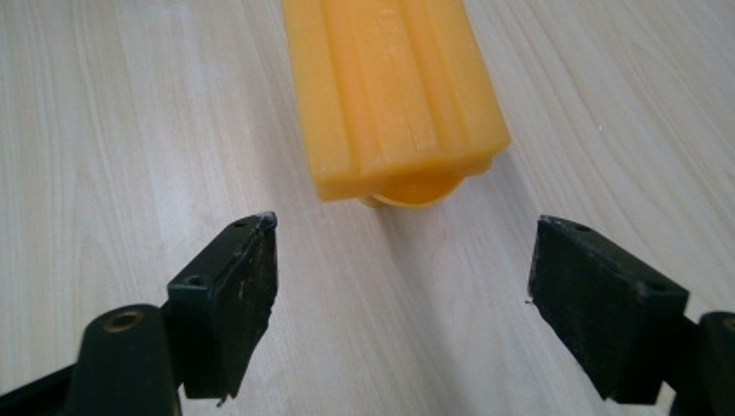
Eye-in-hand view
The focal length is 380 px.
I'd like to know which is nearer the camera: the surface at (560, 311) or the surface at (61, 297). The surface at (560, 311)
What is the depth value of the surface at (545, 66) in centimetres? Around 24 cm
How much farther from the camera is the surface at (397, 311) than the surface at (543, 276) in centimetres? Around 10 cm
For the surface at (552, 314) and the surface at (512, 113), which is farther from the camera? The surface at (512, 113)
